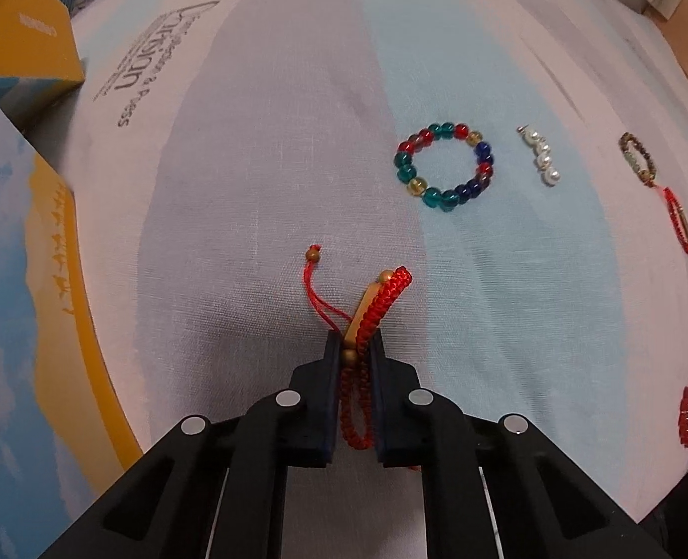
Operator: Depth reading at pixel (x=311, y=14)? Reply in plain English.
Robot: Estimated at 21.9cm.
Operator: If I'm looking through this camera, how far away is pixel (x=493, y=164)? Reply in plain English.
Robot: Maybe 16.5cm.
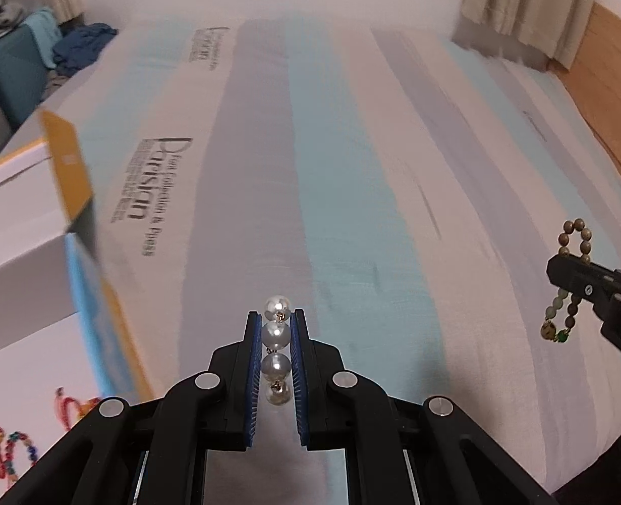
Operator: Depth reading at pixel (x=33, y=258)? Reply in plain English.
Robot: Estimated at 20.4cm.
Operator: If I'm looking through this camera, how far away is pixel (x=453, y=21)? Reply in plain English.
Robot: Maybe 88.0cm.
